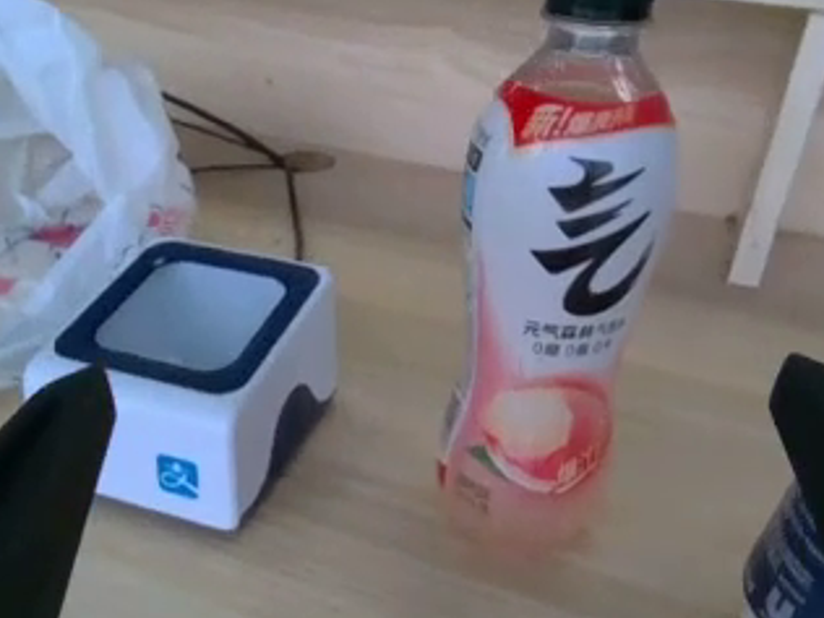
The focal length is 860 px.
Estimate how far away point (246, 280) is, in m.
0.371
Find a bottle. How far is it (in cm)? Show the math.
Position in the image: (559, 295)
Endpoints: (464, 221), (664, 239)
Apparent size = sqrt((664 - 464)^2 + (239 - 221)^2) = 201 px
Physical size: about 6.0 cm
Depth = focal length * physical size / apparent size = 860 * 6.0 / 201 = 25.7 cm
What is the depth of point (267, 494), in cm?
35.8
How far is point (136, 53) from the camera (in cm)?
71.2
